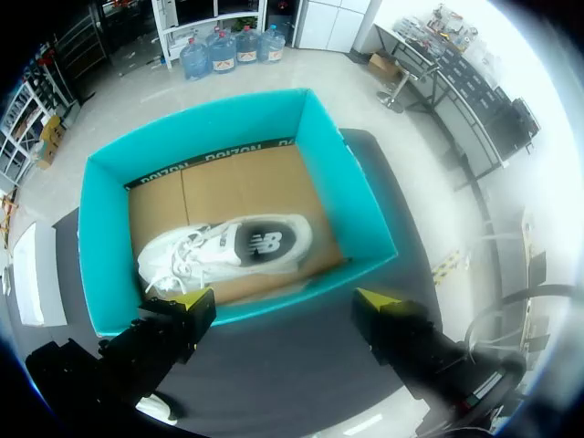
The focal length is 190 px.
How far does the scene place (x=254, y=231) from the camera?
29.0 cm

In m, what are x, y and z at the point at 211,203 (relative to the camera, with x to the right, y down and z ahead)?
(-0.142, -0.032, 0.345)

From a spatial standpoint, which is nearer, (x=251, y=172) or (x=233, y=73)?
(x=251, y=172)

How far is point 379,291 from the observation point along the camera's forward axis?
1.125 ft

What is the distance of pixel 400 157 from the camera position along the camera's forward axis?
1480 millimetres

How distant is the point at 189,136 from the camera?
277 mm

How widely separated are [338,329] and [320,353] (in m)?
0.06

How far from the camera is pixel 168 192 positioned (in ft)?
1.10

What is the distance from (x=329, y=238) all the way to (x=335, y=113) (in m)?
1.57

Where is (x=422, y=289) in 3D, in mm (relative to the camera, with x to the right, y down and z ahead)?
(325, 165, 356)

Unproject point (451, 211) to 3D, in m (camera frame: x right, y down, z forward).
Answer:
(1.675, -0.099, 1.424)

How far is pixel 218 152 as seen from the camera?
0.35m

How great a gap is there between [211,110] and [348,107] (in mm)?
1766

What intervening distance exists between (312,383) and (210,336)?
219 mm

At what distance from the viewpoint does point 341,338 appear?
0.31 metres

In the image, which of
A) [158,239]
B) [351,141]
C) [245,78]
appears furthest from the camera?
[245,78]

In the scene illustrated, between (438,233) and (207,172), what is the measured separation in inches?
71.39

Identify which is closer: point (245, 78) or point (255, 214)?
point (255, 214)

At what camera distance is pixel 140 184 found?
325 mm

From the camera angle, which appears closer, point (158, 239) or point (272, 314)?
point (158, 239)

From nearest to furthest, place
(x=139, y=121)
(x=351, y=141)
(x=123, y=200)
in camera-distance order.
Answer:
1. (x=123, y=200)
2. (x=351, y=141)
3. (x=139, y=121)

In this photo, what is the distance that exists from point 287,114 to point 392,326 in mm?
343

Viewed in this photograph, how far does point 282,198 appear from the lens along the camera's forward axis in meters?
0.36
